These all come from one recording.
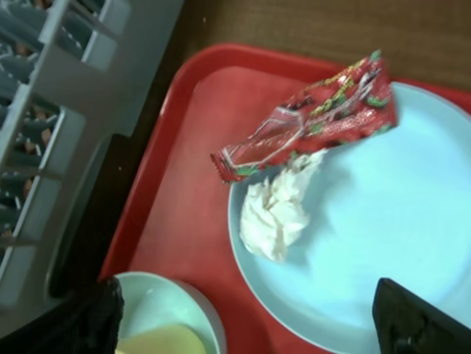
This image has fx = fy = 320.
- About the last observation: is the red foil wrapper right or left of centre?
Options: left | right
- right
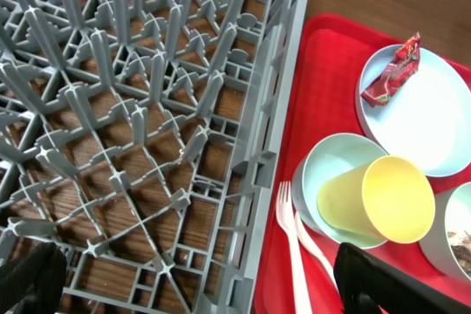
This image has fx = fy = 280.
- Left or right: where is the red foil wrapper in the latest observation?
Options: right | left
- right
